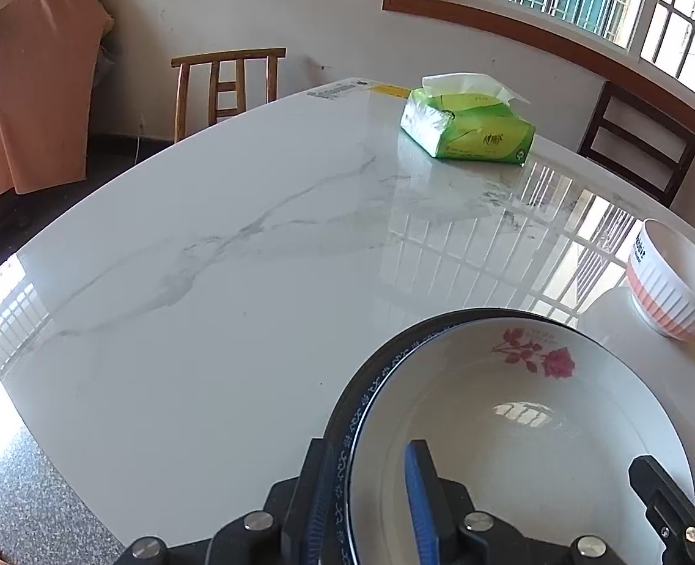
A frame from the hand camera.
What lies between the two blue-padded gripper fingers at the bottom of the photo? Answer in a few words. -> the rim of a large dish
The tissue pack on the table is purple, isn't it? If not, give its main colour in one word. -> Green
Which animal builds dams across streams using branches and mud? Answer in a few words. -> the beaver
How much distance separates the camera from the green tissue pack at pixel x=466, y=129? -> Roughly 36.1cm from the viewpoint.
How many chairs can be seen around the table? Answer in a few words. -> two chairs
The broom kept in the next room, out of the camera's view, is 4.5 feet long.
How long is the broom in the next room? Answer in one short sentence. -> The broom is 4.5 feet long.
